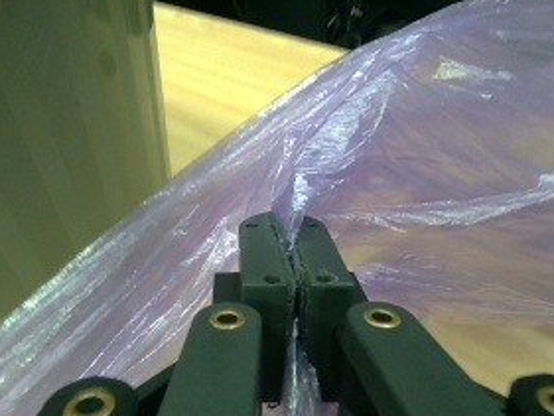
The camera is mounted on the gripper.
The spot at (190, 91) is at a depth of 38 cm.
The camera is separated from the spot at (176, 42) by 46 cm.
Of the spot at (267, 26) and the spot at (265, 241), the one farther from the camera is the spot at (267, 26).
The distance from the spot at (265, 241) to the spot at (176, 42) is 43 cm.
